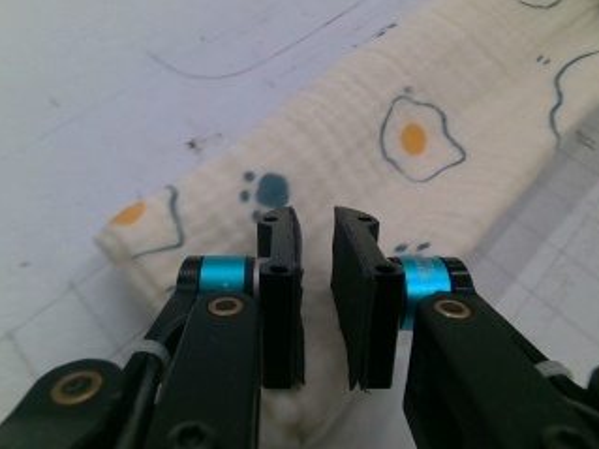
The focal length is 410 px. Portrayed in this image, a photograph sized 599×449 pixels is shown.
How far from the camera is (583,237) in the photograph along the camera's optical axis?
5.57 inches

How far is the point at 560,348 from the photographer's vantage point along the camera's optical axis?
0.400 feet

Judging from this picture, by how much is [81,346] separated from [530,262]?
0.453ft

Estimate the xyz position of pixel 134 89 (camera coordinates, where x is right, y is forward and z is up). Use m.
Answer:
(-0.065, 0.156, 0.053)

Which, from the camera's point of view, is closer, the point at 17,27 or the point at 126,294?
the point at 126,294

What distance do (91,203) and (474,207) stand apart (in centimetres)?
11.6

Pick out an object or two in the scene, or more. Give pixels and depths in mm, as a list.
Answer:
- cloth (440,92): 143 mm

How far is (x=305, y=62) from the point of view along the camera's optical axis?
0.171 metres

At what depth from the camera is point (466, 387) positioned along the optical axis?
0.052 m

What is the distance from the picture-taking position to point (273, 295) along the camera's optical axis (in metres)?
0.074

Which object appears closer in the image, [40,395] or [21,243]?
[40,395]

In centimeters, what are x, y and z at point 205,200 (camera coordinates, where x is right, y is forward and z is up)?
(-2.3, 9.9, 0.6)

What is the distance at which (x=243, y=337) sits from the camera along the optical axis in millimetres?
60

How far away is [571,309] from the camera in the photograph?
0.421 ft

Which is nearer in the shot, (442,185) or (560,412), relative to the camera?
(560,412)

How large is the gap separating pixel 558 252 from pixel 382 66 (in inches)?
3.33

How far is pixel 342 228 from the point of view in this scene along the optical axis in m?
0.091

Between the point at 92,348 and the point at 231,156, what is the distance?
0.215 feet
